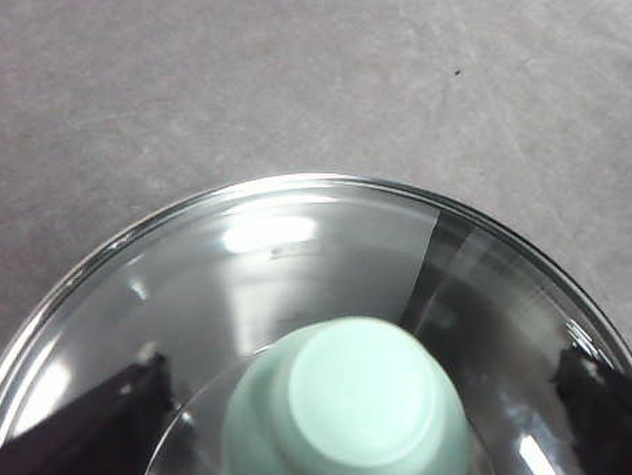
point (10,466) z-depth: 8.6 cm.
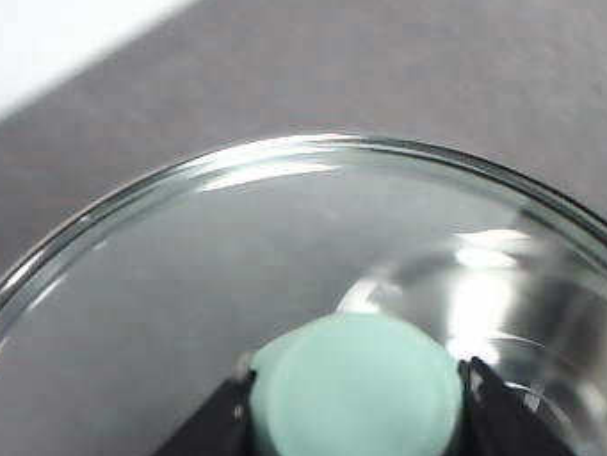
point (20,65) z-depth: 57.0 cm.
